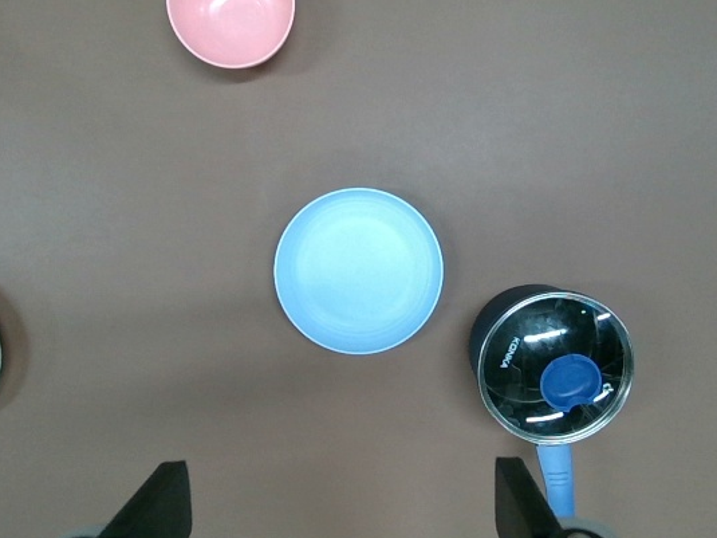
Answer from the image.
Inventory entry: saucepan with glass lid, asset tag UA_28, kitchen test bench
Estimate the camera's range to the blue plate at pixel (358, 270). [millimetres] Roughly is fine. The estimated depth of the blue plate at pixel (358, 270) from the camera is 638 mm.
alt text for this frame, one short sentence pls Wrist-camera view of kitchenware on a plain grey-brown surface.
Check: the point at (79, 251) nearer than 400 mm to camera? no
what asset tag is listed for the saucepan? UA_28
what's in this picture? A blue plate, a lidded pot with a blue handle and part of a pink bowl sit on a grey-brown surface, with dark gripper fingers at the bottom edge.
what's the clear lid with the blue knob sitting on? a dark pot
